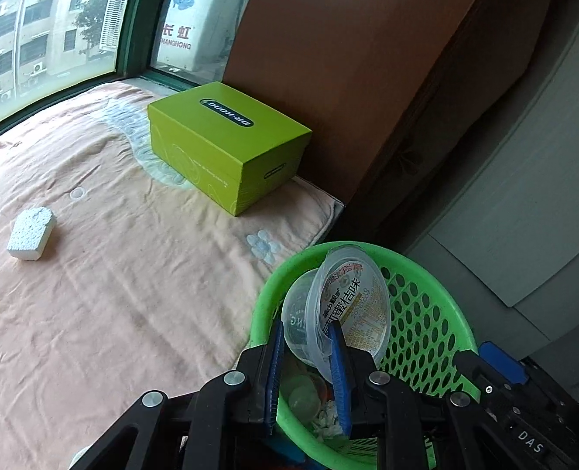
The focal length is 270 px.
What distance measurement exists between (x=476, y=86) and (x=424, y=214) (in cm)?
37.7

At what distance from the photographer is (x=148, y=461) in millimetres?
39

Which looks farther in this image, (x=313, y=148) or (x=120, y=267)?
(x=313, y=148)

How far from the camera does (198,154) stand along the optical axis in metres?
0.313

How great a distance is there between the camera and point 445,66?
0.912 feet

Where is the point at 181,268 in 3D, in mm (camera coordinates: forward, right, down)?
(267, -115, 34)

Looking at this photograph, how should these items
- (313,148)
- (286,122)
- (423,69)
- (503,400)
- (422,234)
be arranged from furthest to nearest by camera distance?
(422,234), (313,148), (286,122), (423,69), (503,400)

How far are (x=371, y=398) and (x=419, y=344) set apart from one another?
32.5 centimetres

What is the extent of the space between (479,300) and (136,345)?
81.5 centimetres

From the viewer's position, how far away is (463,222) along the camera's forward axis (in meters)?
0.548

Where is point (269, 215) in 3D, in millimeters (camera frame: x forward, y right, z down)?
(362, -26, -27)

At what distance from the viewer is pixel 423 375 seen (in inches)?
11.96

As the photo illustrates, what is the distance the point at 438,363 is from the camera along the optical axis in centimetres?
28.7

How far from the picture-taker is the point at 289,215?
37.2 cm

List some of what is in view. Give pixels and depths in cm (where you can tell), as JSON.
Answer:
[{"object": "clear plastic tub", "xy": [339, 309]}, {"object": "pink blanket", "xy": [107, 296], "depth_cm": 21.8}, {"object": "lime-green box", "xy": [225, 143], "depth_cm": 29.2}, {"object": "white foam block", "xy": [32, 233]}]

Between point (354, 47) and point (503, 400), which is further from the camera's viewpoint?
point (354, 47)

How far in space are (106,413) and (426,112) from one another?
766 mm

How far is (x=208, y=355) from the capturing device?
21.6 cm
